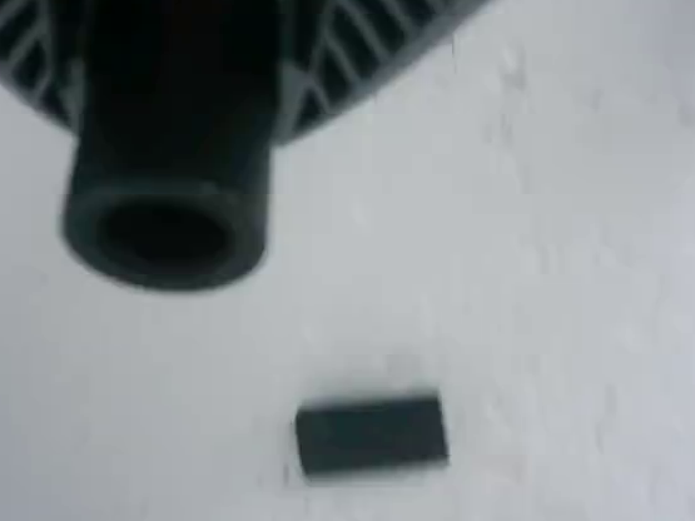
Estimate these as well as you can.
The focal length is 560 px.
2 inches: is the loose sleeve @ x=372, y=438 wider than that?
no
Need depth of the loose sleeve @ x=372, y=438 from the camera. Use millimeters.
258 millimeters from the camera.
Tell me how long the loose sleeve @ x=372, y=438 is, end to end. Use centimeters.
6.8 centimeters or so.
